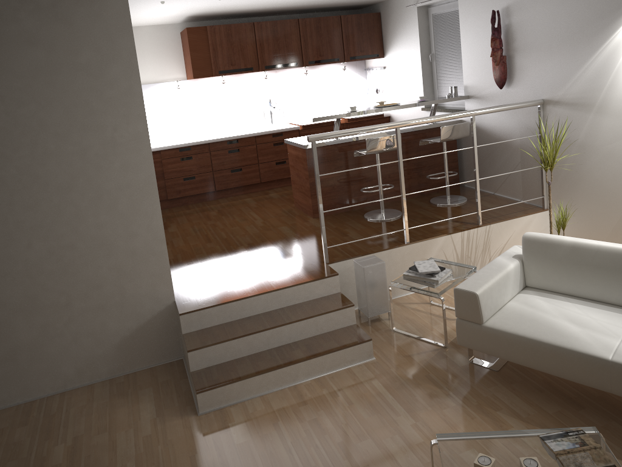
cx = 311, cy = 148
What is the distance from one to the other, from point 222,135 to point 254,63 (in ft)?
3.49

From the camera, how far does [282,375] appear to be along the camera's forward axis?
11.3 ft

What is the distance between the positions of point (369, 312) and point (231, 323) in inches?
42.4

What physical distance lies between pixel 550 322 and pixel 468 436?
98cm

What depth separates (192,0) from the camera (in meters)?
5.26

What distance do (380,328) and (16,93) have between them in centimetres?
305

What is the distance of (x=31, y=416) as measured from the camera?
3441 mm

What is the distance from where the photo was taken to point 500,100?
215 inches

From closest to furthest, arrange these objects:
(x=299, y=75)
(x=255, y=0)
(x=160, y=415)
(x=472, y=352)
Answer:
(x=160, y=415), (x=472, y=352), (x=255, y=0), (x=299, y=75)

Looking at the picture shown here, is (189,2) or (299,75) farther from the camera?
(299,75)

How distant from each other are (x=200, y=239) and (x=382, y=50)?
384 centimetres

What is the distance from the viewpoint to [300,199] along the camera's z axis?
19.4 ft

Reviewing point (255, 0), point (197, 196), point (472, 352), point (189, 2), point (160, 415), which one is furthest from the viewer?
point (197, 196)

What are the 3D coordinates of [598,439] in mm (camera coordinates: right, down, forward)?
(1284, 1300, 2379)

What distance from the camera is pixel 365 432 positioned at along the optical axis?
116 inches

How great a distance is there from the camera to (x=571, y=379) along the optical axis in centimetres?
289

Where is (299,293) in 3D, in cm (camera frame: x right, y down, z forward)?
(-8, 108, 397)

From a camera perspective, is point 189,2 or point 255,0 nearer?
point 189,2

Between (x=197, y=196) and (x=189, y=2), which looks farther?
(x=197, y=196)

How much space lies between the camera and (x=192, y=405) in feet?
11.1

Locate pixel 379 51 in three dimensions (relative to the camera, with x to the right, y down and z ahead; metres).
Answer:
(0.98, -1.37, 7.55)

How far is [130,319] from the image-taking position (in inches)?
150

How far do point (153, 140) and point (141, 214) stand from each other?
3.62 meters
